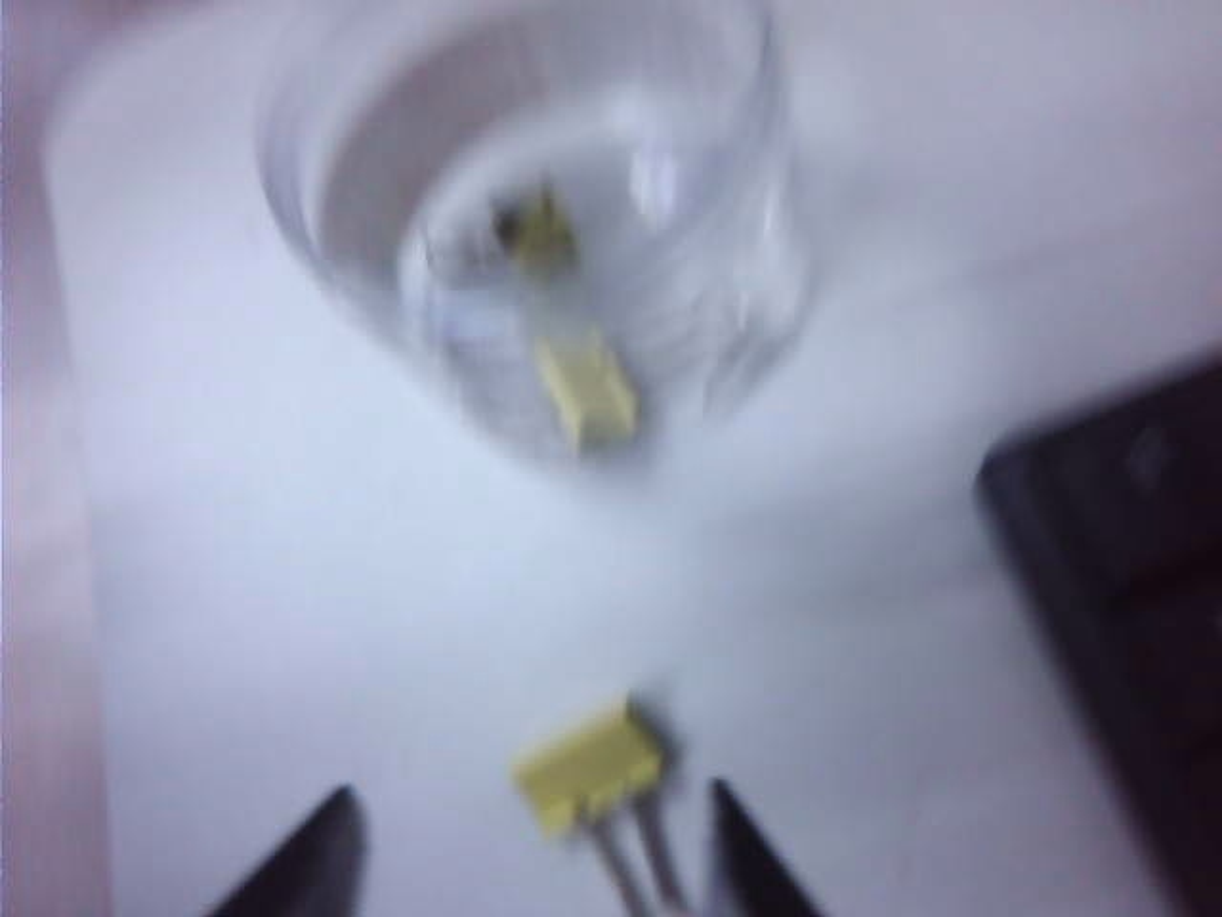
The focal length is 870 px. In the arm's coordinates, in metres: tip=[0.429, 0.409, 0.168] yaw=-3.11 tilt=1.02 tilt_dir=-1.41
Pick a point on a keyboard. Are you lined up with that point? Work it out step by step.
Keyboard: at (1104, 497)
Going straight down, the gripper lands at: (657, 830)
Gap right in the picture ≈ 0.080 m
Gap up in the picture ≈ 0.052 m
Picture right, in the arm's axes = (cos(yaw), sin(yaw)) = (cos(-3.11), sin(-3.11)) = (-1.000, -0.032)
Picture up, in the arm's axes = (-sin(yaw), cos(yaw)) = (0.032, -1.000)
Move = gap right × picture right + gap up × picture up = 0.080 × (-1.000, -0.032) + 0.052 × (0.032, -1.000) = (-0.078, -0.055) m
New position = tip + move = (0.429, 0.409) + (-0.078, -0.055) = (0.351, 0.354) m
Length of the move = √((-0.078)² + (-0.055)²) = 0.095 m
Lined up (within 0.02 m)? 0.095 ≥ 0.02, so no
